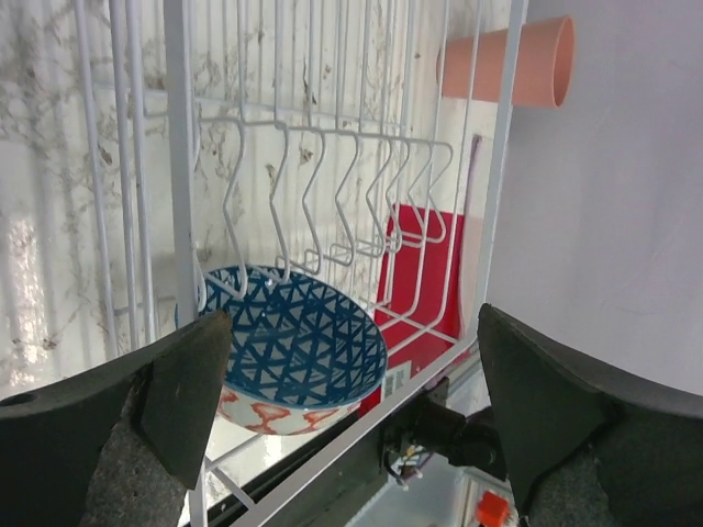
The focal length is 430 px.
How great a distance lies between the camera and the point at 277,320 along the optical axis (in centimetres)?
28.6

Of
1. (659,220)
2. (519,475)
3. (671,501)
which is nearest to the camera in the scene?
(671,501)

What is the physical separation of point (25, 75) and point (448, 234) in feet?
1.608

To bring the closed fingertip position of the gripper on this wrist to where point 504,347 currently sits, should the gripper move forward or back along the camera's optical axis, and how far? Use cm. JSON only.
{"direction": "back", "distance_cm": 2.8}

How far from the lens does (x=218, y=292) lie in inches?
10.09

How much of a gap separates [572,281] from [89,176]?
2.480 feet

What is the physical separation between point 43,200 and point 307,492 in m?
0.358

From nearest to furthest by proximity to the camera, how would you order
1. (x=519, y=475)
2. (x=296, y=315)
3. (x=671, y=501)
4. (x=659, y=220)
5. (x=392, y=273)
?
(x=671, y=501), (x=519, y=475), (x=296, y=315), (x=392, y=273), (x=659, y=220)

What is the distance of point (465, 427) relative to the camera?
1.808 ft

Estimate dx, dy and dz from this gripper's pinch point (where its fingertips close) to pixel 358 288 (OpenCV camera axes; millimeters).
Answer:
(2, 5, 287)

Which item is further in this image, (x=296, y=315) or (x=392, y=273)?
(x=392, y=273)

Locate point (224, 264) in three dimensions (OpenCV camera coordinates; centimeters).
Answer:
(-9.0, -0.1, 29.2)

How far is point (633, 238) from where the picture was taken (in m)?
0.698

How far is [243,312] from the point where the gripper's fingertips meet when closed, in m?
0.146

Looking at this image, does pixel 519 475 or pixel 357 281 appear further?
pixel 357 281

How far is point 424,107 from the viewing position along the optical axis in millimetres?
473

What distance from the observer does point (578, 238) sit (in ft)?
2.449

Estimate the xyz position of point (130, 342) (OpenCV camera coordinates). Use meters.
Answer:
(-0.132, 0.044, 0.247)

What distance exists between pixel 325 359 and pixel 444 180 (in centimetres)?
35.0

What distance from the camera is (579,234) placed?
2.441 feet

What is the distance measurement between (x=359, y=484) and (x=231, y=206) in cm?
39.0

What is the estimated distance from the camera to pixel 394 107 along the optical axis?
426 mm

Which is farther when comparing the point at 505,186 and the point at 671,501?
the point at 505,186

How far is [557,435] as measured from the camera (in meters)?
0.090

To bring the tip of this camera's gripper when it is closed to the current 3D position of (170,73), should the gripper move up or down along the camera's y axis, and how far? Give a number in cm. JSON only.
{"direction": "up", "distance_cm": 7.4}

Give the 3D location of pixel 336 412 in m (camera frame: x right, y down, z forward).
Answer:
(-0.010, 0.069, 0.202)

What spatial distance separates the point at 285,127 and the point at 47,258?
0.171 meters
